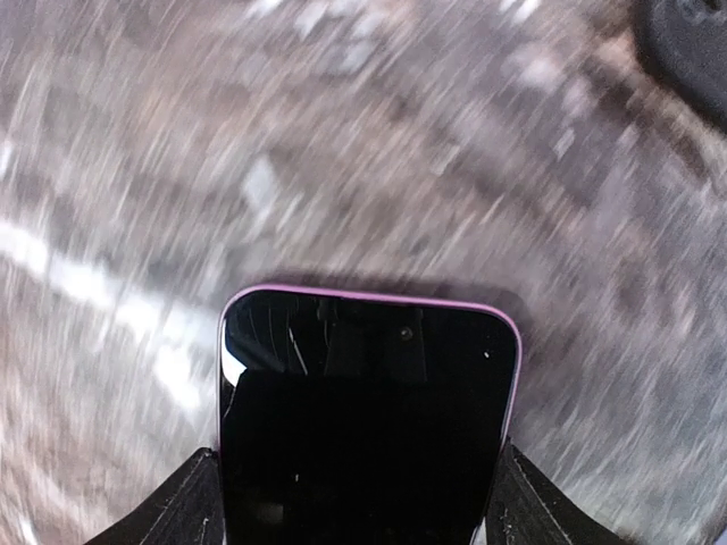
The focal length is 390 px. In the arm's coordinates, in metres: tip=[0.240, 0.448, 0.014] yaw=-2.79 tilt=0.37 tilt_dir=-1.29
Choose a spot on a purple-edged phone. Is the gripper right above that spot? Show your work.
Purple-edged phone: pixel (367, 402)
Where the gripper would land: (354, 471)
Offset right in the picture ~ 0.003 m
Offset up in the picture ~ 0.021 m
Picture right, in the arm's axes = (cos(yaw), sin(yaw)) = (cos(-2.79), sin(-2.79)) = (-0.939, -0.344)
Picture up, in the arm's axes = (-sin(yaw), cos(yaw)) = (0.344, -0.939)
Move = offset right * picture right + offset up * picture up = 0.003 * (-0.939, -0.344) + 0.021 * (0.344, -0.939) = (0.004, -0.021) m
Goal = tip + move = (0.240, 0.448) + (0.004, -0.021) = (0.244, 0.427) m
Distance to move = sqrt(0.004**2 + (-0.021)**2) = 0.021 m
Lined up (within 0.02 m)? 0.021 >= 0.02, so no
